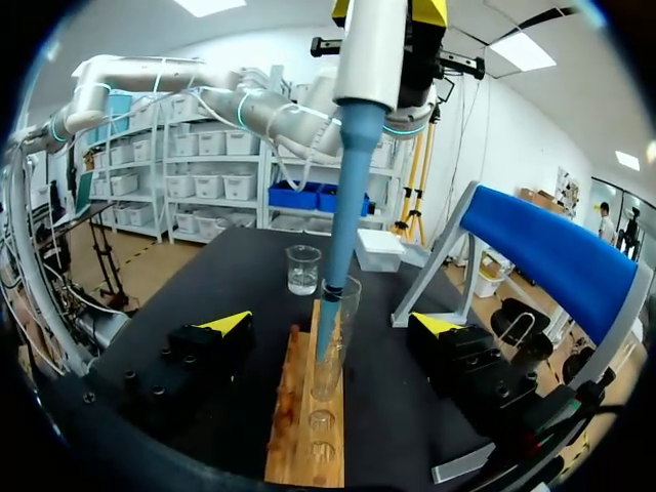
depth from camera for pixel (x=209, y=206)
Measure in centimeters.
It's about 207.7 centimeters away.
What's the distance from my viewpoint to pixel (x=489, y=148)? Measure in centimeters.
Estimated at 205.4 centimeters.
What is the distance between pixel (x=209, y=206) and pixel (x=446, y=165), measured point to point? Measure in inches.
Approximately 107.1 inches.
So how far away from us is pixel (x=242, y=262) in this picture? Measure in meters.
Roughly 0.497 meters from the viewpoint.
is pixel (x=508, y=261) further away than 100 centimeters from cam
yes
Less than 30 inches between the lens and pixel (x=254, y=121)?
yes
